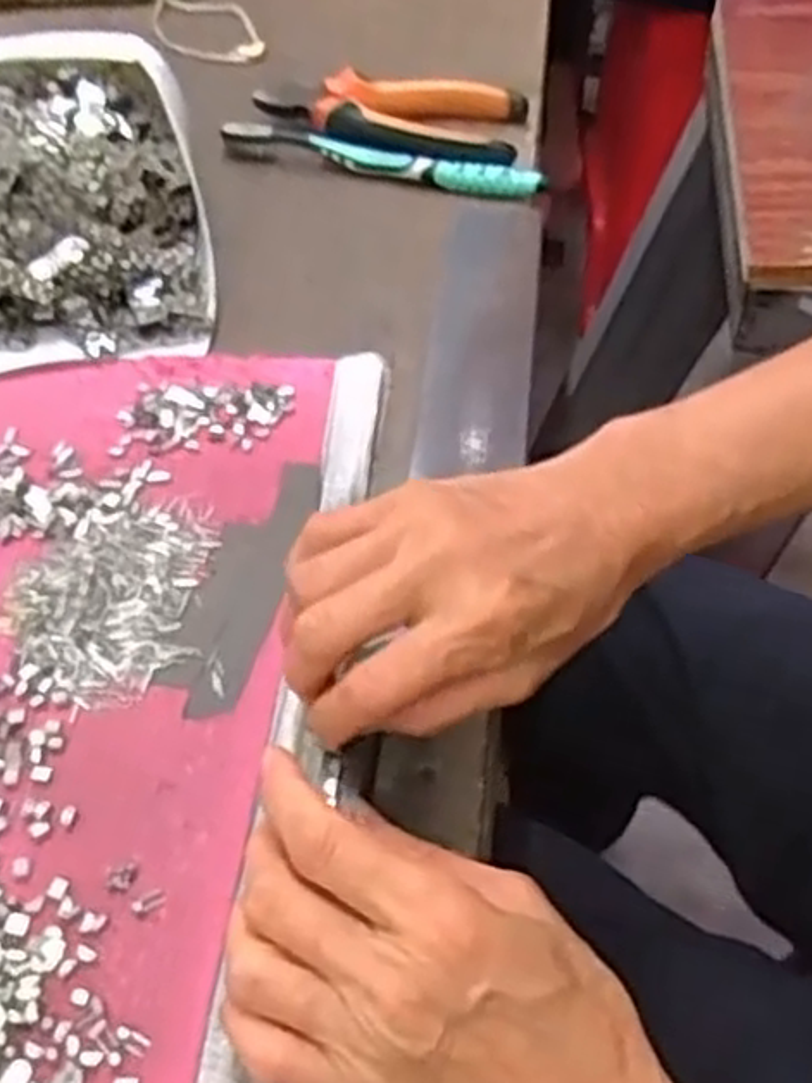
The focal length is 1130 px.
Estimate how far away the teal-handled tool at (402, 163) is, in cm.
62.8
